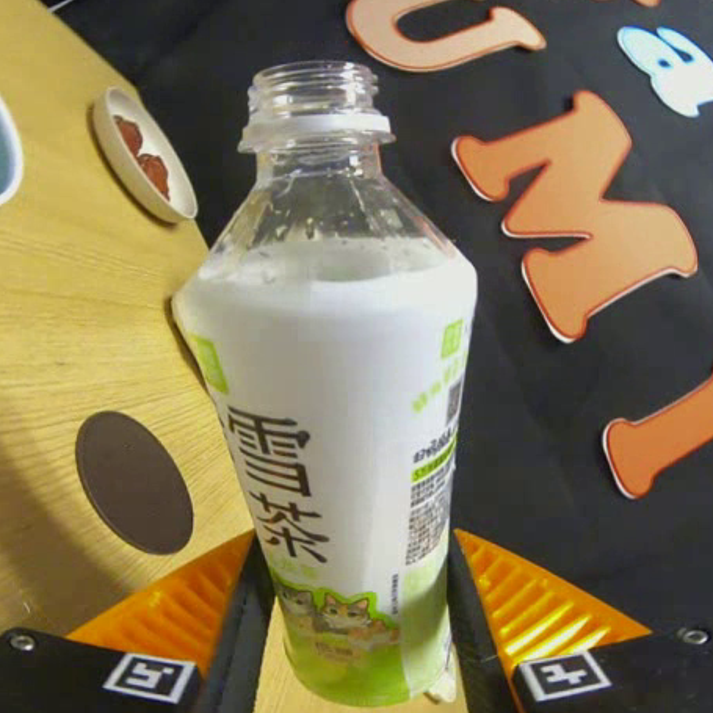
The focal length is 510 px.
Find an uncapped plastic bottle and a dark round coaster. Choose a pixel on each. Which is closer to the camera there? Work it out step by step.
Uncapped plastic bottle: at (336, 398), depth ≈ 8.1 cm
Dark round coaster: at (133, 481), depth ≈ 26.3 cm
Comparison: 8.1 < 26.3
Closer: uncapped plastic bottle
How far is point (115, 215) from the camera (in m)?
0.441
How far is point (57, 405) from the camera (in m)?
0.249
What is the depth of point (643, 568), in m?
0.635
